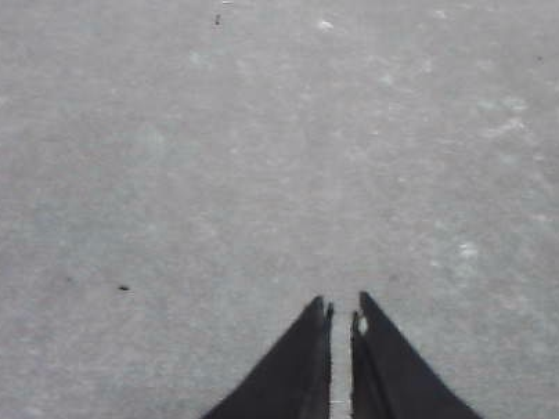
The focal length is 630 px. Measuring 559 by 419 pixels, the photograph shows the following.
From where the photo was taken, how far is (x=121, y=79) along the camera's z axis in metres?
0.382

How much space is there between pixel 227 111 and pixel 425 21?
0.678ft

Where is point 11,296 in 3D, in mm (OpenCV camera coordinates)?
(-102, 33, 257)

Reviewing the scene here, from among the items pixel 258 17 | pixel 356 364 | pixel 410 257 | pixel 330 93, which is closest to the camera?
pixel 356 364

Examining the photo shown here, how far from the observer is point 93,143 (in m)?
0.333

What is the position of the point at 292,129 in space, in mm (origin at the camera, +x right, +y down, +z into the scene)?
(7, -46, 356)

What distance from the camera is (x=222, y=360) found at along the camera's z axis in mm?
240

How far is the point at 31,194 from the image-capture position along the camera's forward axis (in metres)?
0.302

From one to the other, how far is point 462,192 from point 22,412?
21.9 centimetres

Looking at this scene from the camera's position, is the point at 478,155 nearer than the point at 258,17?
Yes

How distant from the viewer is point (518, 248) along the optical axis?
0.295 metres

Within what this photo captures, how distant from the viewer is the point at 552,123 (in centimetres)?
38.1

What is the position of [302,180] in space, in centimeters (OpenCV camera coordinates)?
(1.2, -1.5, 32.2)

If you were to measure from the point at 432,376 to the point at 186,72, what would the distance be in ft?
1.079

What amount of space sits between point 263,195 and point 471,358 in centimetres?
12.4

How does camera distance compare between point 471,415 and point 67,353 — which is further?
point 67,353

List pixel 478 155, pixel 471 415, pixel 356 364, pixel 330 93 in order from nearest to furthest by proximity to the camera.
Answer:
1. pixel 471 415
2. pixel 356 364
3. pixel 478 155
4. pixel 330 93

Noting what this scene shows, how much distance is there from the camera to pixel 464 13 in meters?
0.498

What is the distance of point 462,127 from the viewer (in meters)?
0.370

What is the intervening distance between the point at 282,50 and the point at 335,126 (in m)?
0.094

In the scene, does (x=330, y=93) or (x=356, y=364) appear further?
(x=330, y=93)

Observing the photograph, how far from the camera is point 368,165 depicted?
1.101ft

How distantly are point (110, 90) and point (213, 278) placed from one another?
158 millimetres
